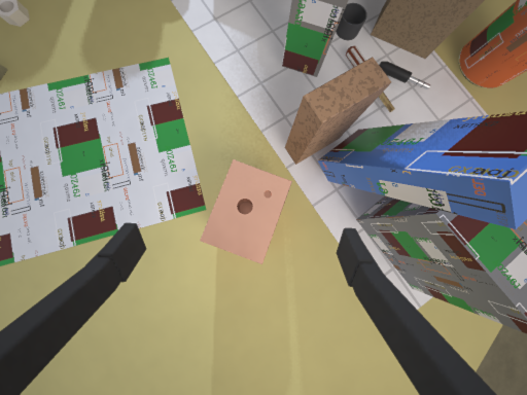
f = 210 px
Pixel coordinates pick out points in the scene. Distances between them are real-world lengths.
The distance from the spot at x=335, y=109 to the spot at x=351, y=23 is 23 centimetres.
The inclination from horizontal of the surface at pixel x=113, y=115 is 0 deg.
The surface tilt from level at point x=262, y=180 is 0 deg.
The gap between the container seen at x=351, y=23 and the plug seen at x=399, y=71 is 5 centimetres.
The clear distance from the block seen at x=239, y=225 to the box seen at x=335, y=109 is 4 centimetres.
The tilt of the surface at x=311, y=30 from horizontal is 90 deg.
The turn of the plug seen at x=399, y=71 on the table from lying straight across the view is 26 deg.
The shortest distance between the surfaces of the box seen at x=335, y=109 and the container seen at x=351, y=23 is 12 centimetres.
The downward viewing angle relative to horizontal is 82 deg.
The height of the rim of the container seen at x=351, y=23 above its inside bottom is 2 centimetres.
